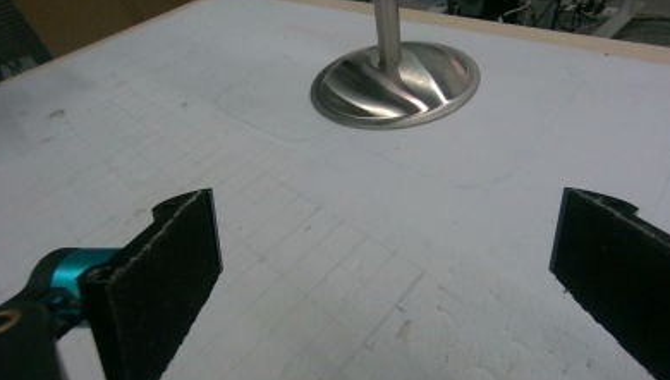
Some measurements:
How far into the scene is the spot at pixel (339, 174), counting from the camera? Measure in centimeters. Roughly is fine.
25 cm
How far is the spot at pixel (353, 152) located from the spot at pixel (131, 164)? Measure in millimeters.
185 mm
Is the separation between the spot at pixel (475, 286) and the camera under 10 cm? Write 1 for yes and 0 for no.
0
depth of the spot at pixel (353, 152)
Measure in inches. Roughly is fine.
10 in
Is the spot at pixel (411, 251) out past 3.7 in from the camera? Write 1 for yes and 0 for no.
1
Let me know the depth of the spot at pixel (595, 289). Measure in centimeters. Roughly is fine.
8 cm
